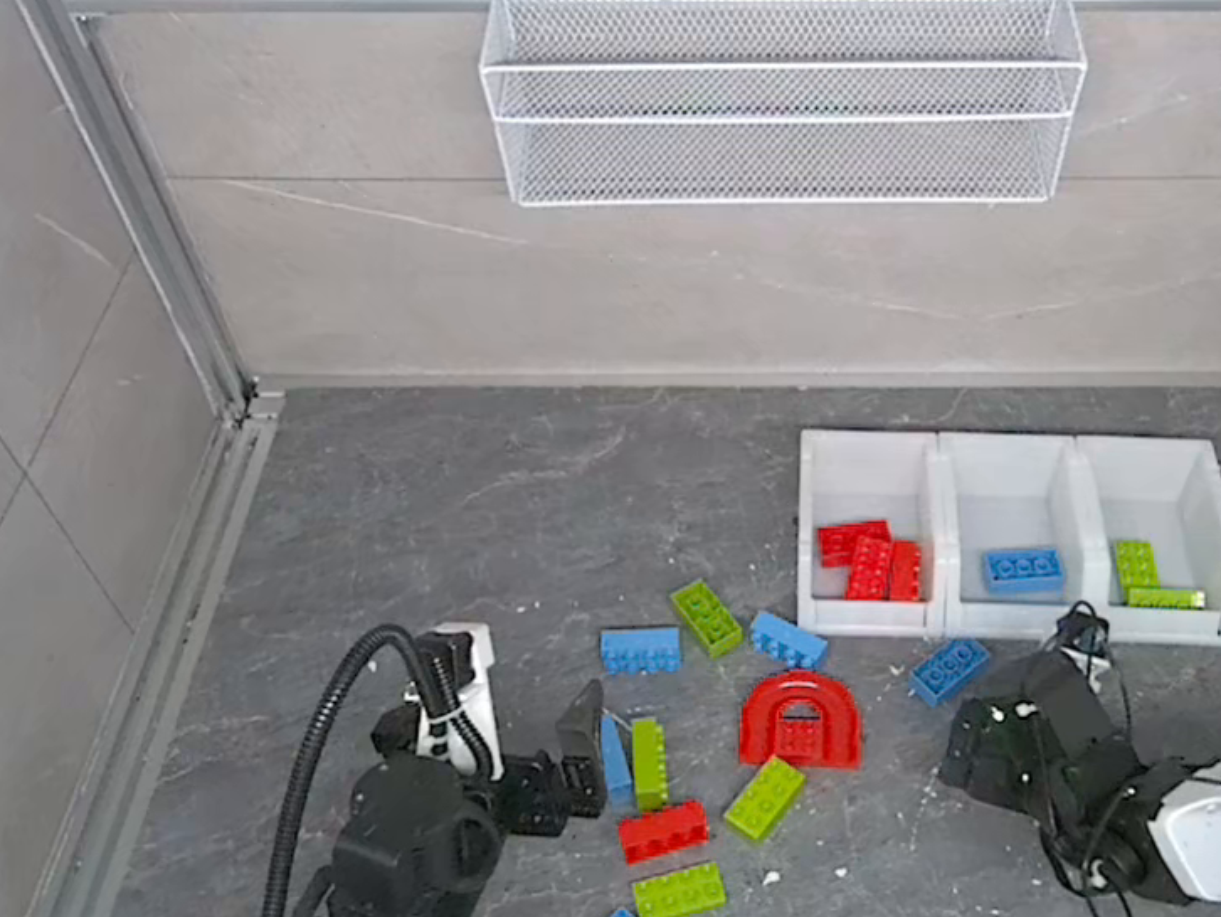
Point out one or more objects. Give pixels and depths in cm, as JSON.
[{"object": "green lego left upright", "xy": [648, 741], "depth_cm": 95.6}, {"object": "green lego near bin", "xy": [1134, 564], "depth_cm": 107.9}, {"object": "green lego", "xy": [673, 895], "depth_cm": 89.1}, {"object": "green lego under arch", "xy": [776, 788], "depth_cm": 93.7}, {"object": "green lego", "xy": [708, 620], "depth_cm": 103.6}, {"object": "red lego", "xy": [644, 837], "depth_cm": 91.1}]
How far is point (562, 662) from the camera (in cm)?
102.5
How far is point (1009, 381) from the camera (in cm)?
124.3
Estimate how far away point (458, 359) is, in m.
1.254
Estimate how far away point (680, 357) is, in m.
1.252
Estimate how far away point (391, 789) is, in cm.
63.3
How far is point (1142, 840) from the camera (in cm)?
67.8
